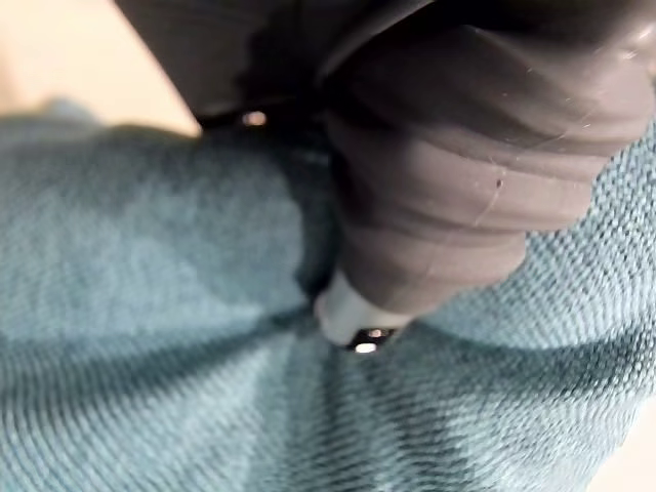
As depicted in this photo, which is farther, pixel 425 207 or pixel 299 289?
pixel 299 289

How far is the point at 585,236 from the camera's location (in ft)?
0.233

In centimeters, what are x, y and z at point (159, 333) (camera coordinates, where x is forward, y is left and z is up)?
(8.1, 4.4, -1.8)

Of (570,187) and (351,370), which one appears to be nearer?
(570,187)

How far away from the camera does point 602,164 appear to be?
0.202 feet

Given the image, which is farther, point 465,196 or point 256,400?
point 256,400

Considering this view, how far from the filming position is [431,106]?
2.28 inches

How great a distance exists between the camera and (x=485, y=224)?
62 millimetres

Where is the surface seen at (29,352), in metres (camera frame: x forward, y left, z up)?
(0.074, 0.071, -0.020)

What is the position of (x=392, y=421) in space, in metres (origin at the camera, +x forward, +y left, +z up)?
(0.079, -0.014, -0.039)

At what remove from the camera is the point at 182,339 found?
81 mm

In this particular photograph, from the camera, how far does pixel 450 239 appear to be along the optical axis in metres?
0.065

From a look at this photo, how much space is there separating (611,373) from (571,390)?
0.039ft

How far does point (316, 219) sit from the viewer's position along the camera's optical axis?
3.57 inches

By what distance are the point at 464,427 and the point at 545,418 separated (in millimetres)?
19

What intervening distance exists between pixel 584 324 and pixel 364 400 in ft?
0.195

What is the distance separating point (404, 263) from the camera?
65 mm

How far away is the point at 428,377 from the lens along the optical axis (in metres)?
0.082

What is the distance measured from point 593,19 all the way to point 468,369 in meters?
0.072
